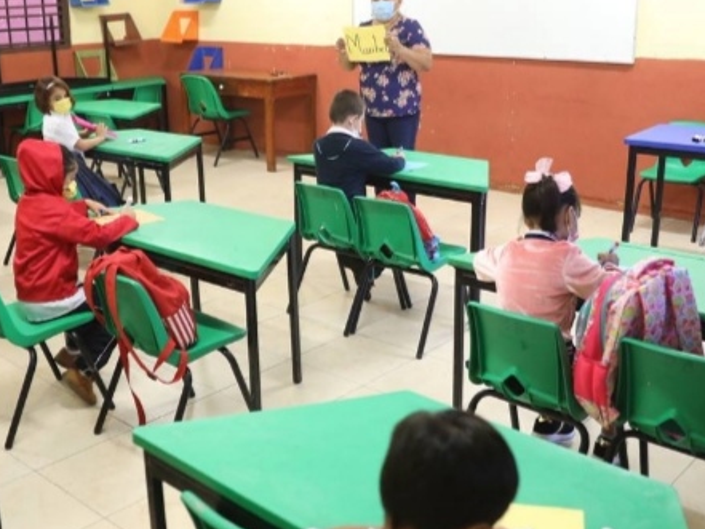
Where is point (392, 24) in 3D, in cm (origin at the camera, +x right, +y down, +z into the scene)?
(23, -139, 508)

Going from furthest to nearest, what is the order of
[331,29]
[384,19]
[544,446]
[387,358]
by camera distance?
[331,29]
[384,19]
[387,358]
[544,446]

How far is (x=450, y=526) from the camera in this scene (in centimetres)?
116

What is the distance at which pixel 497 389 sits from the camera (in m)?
2.65

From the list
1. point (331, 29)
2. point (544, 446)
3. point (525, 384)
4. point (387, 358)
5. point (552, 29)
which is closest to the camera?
point (544, 446)

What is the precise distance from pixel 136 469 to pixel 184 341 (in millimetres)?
481

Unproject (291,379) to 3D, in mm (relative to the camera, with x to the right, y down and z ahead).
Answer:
(-257, 483, 3686)

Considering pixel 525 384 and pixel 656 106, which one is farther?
pixel 656 106

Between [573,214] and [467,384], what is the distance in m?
1.24

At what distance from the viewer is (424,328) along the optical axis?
387 centimetres

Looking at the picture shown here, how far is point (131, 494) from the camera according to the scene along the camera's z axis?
285 cm

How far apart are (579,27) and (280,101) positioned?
3.06 meters

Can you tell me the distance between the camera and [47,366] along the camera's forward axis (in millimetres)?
3807

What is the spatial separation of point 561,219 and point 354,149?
1711mm

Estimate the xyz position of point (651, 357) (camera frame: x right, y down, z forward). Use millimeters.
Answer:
(744, 231, 2235)

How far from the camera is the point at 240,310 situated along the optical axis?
4484mm

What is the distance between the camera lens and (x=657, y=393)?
2287 millimetres

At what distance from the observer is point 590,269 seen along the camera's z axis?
2.60 m

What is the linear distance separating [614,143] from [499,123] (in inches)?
35.6

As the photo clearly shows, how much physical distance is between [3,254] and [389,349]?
2731mm

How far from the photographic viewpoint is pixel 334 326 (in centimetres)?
426

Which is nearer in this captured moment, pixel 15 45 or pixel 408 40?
pixel 408 40
